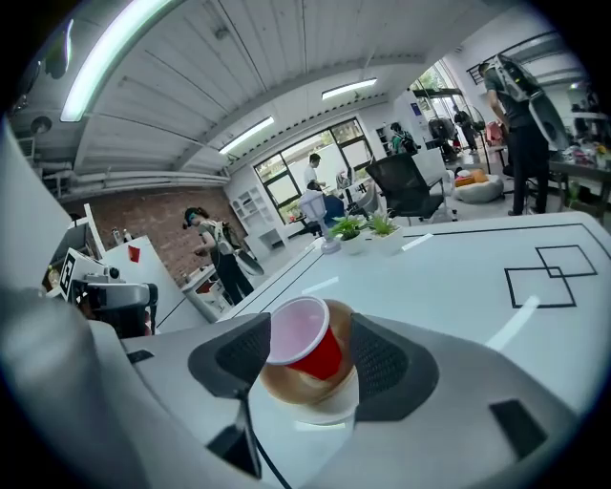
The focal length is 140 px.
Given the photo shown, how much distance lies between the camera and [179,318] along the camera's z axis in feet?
3.774

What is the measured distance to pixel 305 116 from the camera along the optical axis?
3.078 m

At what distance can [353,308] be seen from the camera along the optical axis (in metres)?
0.208

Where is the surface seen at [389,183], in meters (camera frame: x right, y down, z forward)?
(0.779, -0.576, 1.193)

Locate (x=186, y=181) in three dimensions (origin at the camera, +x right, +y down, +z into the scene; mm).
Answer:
(-2534, -1340, 2411)

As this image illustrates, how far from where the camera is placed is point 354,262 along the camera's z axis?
31.6 centimetres

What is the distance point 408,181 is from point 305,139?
3.924 metres

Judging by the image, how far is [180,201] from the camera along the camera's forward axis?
7.770 feet

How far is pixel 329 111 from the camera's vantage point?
10.456ft

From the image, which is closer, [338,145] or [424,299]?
[424,299]

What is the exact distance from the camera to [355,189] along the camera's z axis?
3.164 metres

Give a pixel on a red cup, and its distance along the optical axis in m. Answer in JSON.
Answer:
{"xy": [320, 352], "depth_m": 0.098}

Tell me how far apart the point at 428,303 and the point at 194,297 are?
7.211ft

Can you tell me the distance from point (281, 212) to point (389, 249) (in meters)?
4.596

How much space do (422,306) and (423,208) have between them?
4.229 ft

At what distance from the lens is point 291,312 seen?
13.8 centimetres

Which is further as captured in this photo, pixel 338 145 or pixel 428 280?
pixel 338 145

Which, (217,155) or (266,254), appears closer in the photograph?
(217,155)
